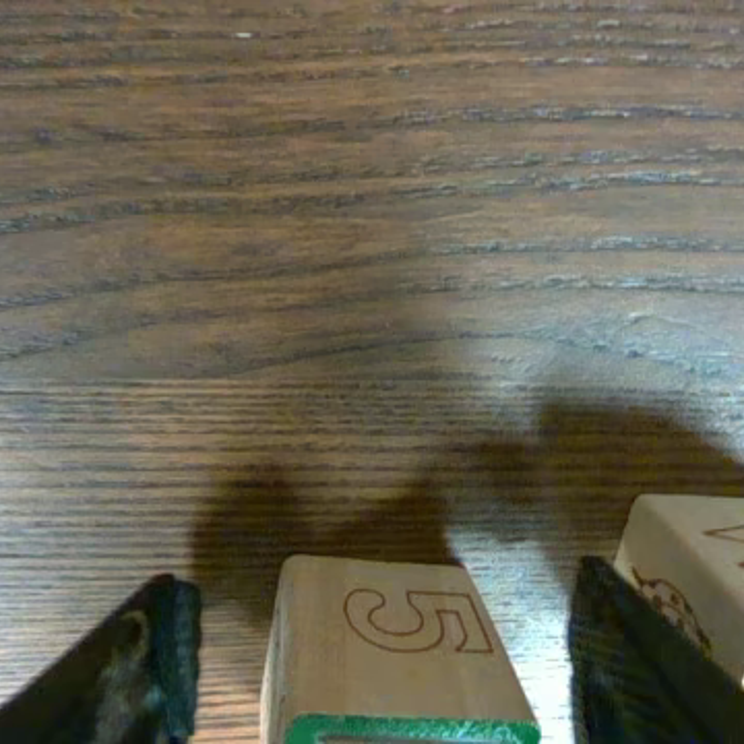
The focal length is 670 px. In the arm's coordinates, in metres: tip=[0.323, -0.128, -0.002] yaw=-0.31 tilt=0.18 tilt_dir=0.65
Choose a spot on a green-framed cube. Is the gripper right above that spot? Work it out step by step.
Green-framed cube: at (391, 633)
Spot straight below the gripper: (354, 610)
Offset right in the image ≈ 0.004 m
Offset up in the image ≈ 0.004 m
Image right, in the arm's axes = (cos(yaw), sin(yaw)) = (cos(-0.31), sin(-0.31)) = (0.952, -0.305)
Image up, in the arm's axes = (-sin(yaw), cos(yaw)) = (0.305, 0.952)
Move = offset right × image right + offset up × image up = 0.004 × (0.952, -0.305) + 0.004 × (0.305, 0.952) = (0.005, 0.003) m
Goal = tip + move = (0.323, -0.128) + (0.005, 0.003) = (0.328, -0.125) m
Length of the move = √(0.005² + 0.003²) = 0.006 m
Lined up (within 0.02 m)? 0.006 < 0.02, so yes
